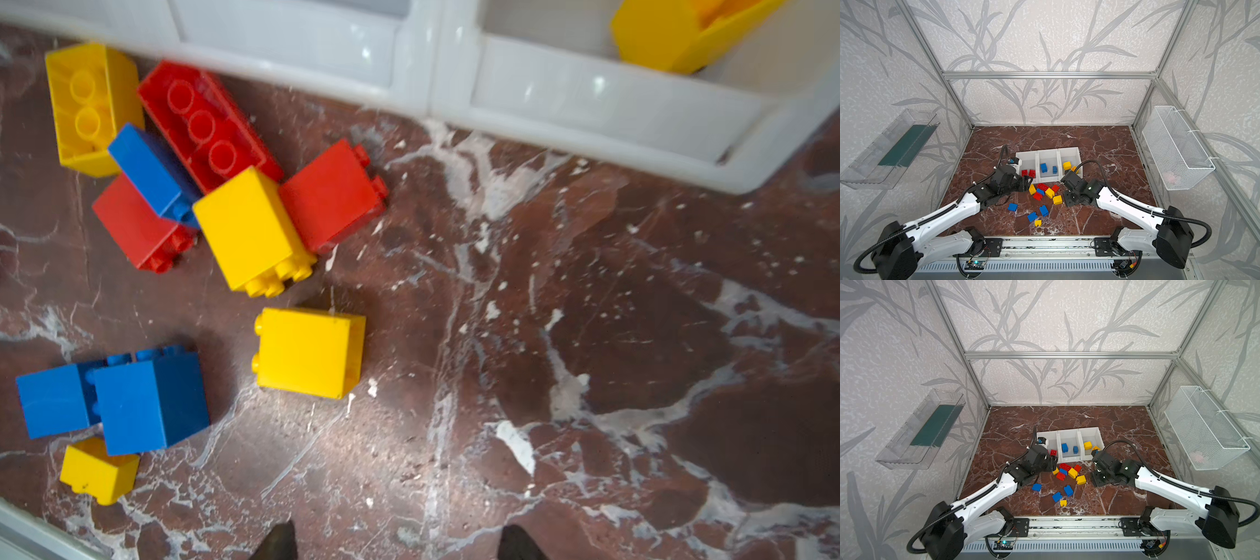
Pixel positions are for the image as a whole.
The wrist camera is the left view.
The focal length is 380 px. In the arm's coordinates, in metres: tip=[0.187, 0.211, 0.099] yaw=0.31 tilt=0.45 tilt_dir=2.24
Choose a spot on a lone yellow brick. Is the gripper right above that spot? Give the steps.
Lone yellow brick: at (308, 352)
Where the gripper would land: (419, 425)
Offset right in the image ~ -0.044 m
Offset up in the image ~ 0.037 m
Image right, in the arm's axes = (cos(yaw), sin(yaw)) = (cos(0.31), sin(0.31)) = (0.952, 0.305)
Image up, in the arm's axes = (-sin(yaw), cos(yaw)) = (-0.305, 0.952)
Move = offset right * image right + offset up * image up = -0.044 * (0.952, 0.305) + 0.037 * (-0.305, 0.952) = (-0.053, 0.022) m
Target = tip + move = (0.187, 0.211) + (-0.053, 0.022) = (0.134, 0.233) m
Length of the move = sqrt((-0.053)**2 + 0.022**2) = 0.057 m
Lined up (within 0.02 m)? 0.057 >= 0.02, so no
